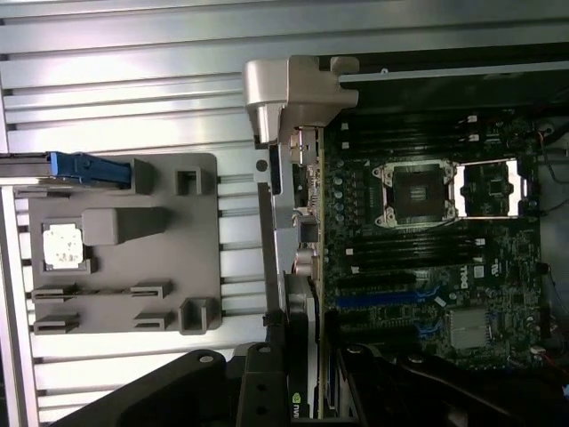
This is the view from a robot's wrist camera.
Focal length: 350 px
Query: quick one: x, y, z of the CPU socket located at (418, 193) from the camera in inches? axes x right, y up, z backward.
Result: (6.0, 1.1, -15.6)
